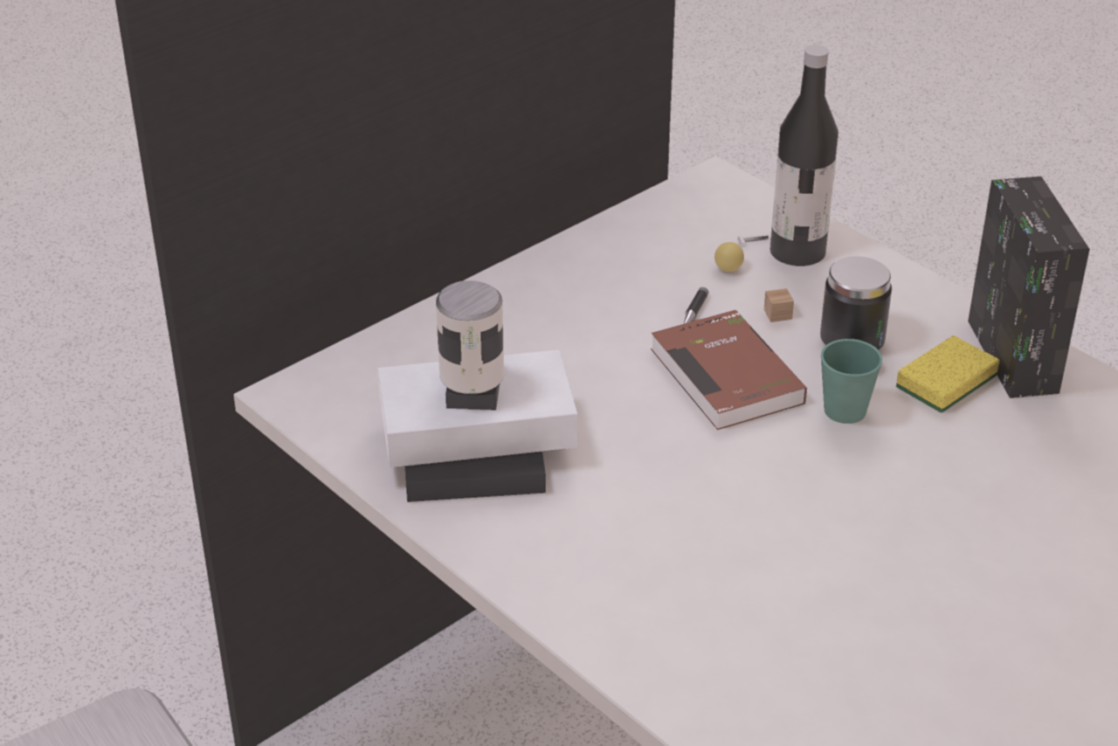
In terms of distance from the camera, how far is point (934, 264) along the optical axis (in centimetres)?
378.2

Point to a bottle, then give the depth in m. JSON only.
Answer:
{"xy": [805, 169], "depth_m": 2.368}

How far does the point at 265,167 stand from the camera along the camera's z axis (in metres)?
2.249

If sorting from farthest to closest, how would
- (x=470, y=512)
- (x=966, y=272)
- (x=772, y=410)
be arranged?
(x=966, y=272) → (x=772, y=410) → (x=470, y=512)

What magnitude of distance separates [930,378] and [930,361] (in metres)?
0.035

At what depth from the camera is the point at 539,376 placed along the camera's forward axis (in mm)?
2139

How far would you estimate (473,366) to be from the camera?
6.714 feet

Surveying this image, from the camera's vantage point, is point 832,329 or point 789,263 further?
point 789,263

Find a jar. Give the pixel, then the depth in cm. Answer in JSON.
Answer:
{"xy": [856, 301], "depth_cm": 224.6}

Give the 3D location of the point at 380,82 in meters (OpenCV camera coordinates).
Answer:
(-0.224, -0.365, 2.315)

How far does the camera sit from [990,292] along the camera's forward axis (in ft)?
7.429

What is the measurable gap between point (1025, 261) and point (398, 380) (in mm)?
741

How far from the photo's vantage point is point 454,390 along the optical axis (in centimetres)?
207.2

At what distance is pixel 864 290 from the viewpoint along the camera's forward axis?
7.339 feet

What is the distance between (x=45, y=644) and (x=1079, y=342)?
6.540 ft

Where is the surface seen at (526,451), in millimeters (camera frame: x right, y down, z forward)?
(-37, 89, 2104)

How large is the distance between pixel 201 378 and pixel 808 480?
78.3 cm

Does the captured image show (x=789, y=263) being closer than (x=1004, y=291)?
No

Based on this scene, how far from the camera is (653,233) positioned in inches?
99.30
